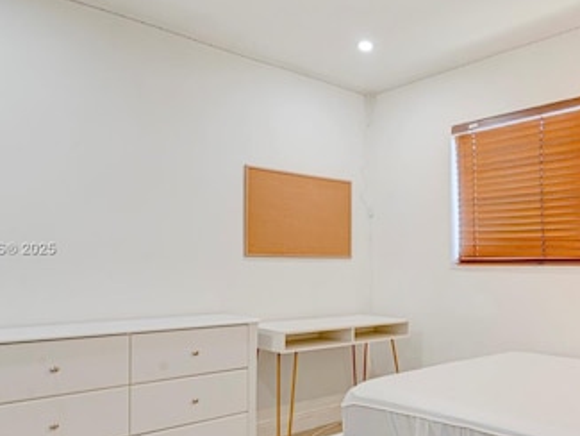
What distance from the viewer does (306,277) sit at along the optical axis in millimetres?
3728

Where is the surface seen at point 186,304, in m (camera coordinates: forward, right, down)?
(3.24, -0.57, 0.51)

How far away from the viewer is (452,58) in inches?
131

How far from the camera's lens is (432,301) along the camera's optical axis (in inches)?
138

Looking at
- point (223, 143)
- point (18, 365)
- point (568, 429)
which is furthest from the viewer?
point (223, 143)

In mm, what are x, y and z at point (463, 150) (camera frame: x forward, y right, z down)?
(3394, 1161, -449)

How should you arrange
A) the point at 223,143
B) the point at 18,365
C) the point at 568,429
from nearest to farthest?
the point at 568,429
the point at 18,365
the point at 223,143

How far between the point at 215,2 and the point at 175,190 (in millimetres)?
1044

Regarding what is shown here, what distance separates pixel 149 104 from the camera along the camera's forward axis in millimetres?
3222

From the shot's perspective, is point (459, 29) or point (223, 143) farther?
point (223, 143)

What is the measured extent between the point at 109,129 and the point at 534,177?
7.84 feet

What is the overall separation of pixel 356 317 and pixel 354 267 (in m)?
0.43

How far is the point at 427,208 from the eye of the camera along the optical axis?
11.8ft

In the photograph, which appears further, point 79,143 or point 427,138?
point 427,138

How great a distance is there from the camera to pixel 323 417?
367 centimetres

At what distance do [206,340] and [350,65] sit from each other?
6.61 feet

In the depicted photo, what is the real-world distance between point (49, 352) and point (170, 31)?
188 cm

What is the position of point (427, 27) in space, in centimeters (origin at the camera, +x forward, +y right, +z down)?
(295, 79, -107)

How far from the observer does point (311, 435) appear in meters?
3.50

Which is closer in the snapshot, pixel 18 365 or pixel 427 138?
pixel 18 365

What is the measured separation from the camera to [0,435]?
7.62 feet

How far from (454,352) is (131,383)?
1956 millimetres

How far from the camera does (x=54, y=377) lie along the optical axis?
8.01ft
